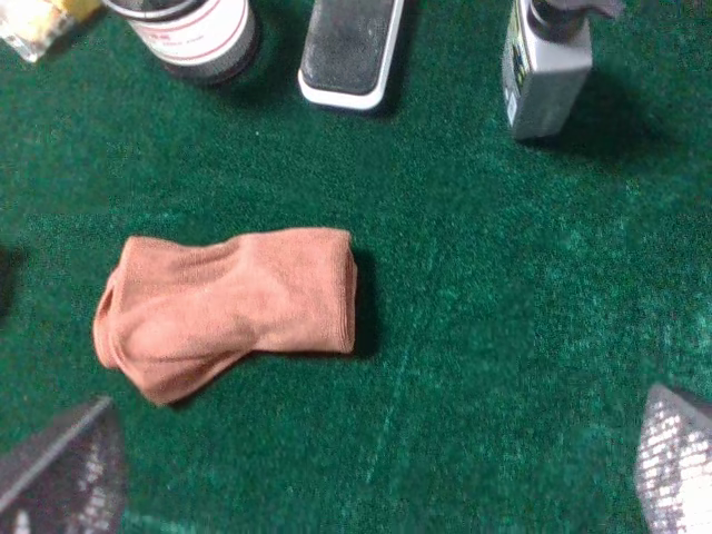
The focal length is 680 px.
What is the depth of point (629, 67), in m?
0.483
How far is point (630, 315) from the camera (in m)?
0.446
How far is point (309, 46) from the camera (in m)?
0.479
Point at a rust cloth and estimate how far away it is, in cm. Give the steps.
Pixel: (228, 306)
Edges: (94, 324), (355, 310)
Size in the image = √((355 - 94)² + (324 - 310)²) = 261 px
Physical size ≈ 17.9 cm
Depth = focal length × physical size / size in the image = 680 × 17.9 / 261 = 46.6 cm
